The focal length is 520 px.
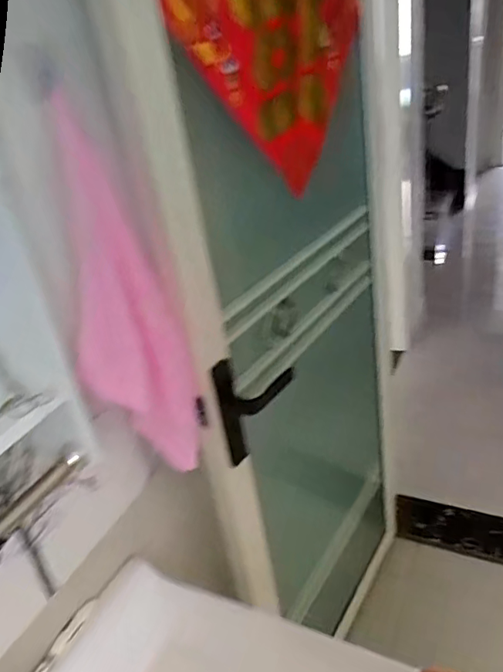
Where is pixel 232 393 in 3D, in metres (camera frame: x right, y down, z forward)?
(-0.028, 0.085, 0.775)

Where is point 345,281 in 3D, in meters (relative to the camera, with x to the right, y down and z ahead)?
(0.196, -0.114, 1.093)

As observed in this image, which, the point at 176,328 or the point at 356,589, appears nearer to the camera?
the point at 176,328

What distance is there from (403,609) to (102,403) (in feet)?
4.461

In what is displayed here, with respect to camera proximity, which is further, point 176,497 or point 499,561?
point 499,561

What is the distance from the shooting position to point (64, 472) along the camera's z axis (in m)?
0.532

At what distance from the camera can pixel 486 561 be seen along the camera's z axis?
1557 mm

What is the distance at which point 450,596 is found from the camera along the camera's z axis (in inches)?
61.73

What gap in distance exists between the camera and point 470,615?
1534 millimetres

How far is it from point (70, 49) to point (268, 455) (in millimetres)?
1616

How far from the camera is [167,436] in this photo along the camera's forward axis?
698 millimetres

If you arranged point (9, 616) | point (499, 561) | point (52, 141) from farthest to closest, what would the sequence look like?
1. point (499, 561)
2. point (9, 616)
3. point (52, 141)

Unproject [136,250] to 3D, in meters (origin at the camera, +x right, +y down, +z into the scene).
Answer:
(-0.137, -0.101, 0.623)

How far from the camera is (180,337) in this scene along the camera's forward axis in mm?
686

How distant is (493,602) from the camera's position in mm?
1528

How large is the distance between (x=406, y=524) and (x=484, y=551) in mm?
232

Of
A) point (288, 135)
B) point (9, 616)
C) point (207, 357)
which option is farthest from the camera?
point (288, 135)

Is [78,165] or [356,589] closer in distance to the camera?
[78,165]

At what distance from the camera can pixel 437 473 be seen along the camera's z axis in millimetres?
1885

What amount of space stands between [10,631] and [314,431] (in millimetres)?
1402

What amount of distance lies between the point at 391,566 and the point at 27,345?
147.7cm

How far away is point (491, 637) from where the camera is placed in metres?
1.501

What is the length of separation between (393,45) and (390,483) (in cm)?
181.3
